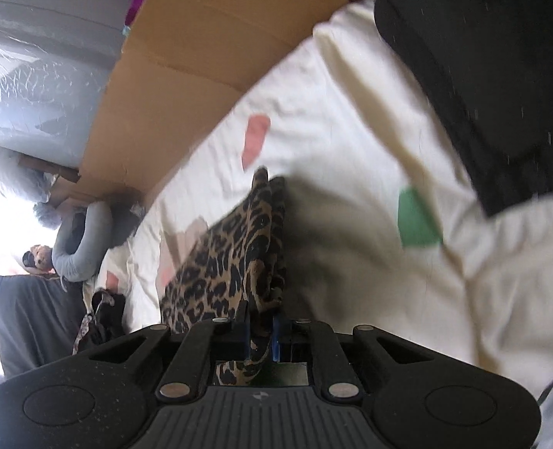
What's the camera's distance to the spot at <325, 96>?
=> 254 mm.
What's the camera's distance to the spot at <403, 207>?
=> 172 mm.
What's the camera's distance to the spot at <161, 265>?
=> 485 mm.
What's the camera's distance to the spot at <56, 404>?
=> 39 mm.
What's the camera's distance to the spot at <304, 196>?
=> 260 mm.
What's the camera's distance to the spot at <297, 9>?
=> 277 mm.
